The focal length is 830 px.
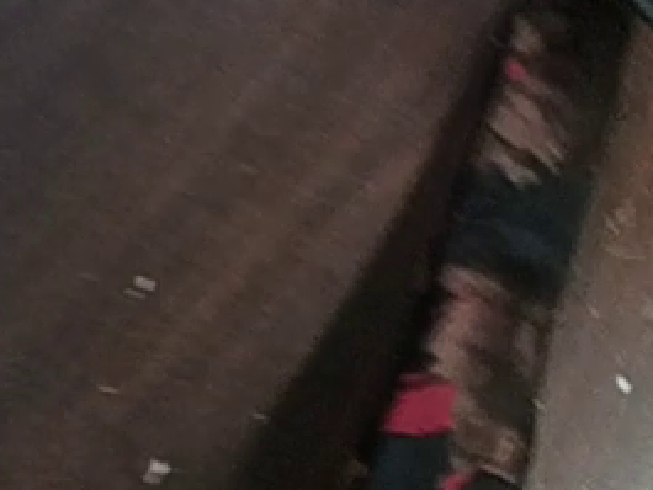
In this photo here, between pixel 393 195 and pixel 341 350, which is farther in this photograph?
pixel 393 195

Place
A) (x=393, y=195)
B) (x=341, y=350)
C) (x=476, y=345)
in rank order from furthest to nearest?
(x=393, y=195)
(x=341, y=350)
(x=476, y=345)

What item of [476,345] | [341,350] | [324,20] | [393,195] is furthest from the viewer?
[324,20]

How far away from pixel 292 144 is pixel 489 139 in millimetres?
55

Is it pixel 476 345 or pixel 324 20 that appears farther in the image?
pixel 324 20

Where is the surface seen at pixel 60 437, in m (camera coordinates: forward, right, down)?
(0.187, -0.062, 0.046)

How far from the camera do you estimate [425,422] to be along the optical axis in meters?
0.164

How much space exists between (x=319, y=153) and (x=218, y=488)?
9.5cm

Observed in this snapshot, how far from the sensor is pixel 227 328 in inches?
7.99

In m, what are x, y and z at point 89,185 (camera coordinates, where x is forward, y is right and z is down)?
(0.218, -0.064, -0.016)

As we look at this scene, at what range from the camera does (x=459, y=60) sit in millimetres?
247

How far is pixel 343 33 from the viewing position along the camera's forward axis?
249 millimetres

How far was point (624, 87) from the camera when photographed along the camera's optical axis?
24.8 centimetres

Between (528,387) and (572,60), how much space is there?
0.106 m

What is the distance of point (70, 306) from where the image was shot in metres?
0.202

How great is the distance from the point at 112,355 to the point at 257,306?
38 millimetres

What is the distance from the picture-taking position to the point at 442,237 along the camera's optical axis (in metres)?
0.215

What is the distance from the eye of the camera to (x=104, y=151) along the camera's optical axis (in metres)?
0.224

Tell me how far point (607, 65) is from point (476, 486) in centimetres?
14.0

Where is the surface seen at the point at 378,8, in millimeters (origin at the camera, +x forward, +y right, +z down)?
(255, 17, -74)

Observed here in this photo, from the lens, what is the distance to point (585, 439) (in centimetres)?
19.7

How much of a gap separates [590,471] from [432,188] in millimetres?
86
